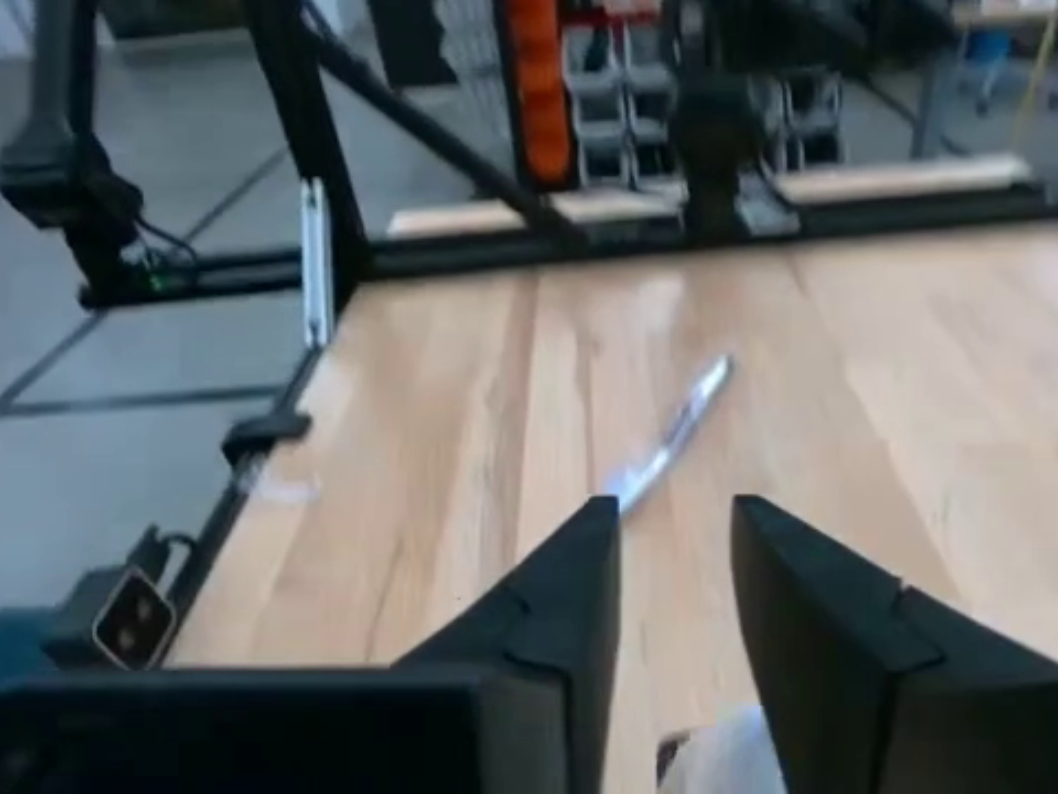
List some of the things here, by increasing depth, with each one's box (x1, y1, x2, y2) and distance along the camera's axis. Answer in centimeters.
- silver pen: [604, 355, 734, 516]; 45.0 cm
- white plastic object: [234, 457, 320, 505]; 48.3 cm
- orange plastic strip: [500, 0, 573, 183]; 259.0 cm

